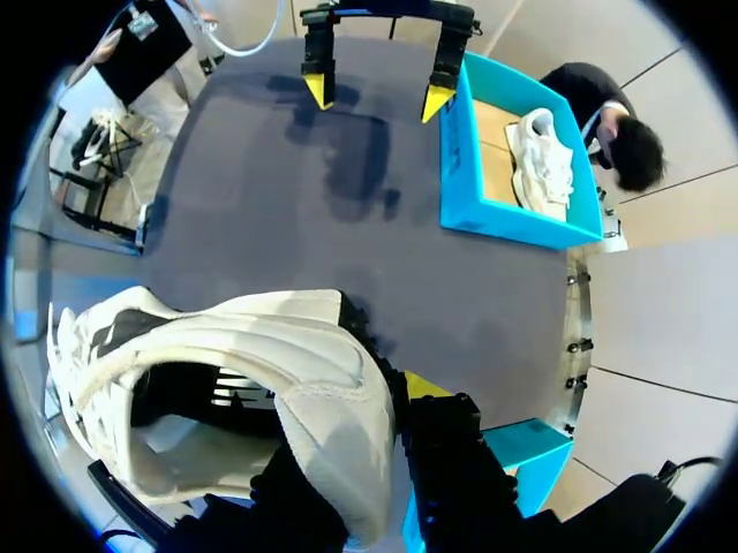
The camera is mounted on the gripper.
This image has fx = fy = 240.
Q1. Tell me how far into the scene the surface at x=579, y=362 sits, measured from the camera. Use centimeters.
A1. 136.2 centimeters.

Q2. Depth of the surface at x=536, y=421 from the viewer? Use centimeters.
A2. 42.3 centimeters.

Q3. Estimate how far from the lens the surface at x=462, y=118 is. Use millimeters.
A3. 314 millimeters.

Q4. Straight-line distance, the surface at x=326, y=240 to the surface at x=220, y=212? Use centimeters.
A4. 22.2 centimeters.

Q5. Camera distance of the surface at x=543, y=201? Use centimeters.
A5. 38.0 centimeters.

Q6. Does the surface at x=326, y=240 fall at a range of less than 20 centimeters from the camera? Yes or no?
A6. No.

